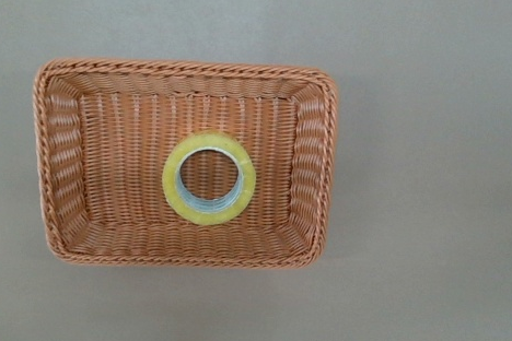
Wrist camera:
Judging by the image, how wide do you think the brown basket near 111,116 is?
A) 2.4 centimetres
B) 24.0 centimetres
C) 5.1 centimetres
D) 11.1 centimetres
B
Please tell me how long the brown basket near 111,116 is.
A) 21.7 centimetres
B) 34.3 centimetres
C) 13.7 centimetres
B
